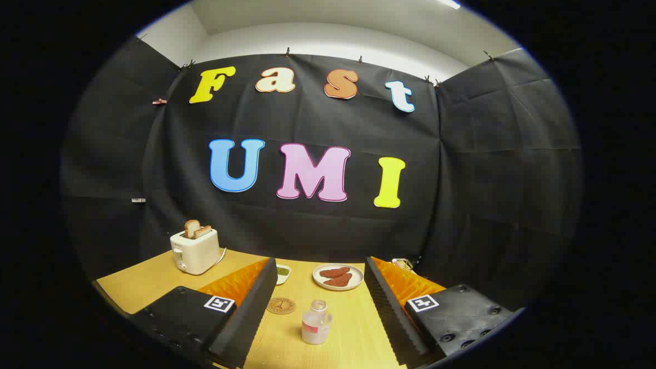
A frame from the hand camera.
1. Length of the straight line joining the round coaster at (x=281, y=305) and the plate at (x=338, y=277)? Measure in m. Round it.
~0.29 m
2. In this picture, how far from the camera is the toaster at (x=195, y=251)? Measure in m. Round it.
~0.46 m
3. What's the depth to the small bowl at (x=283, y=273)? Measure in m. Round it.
~0.62 m
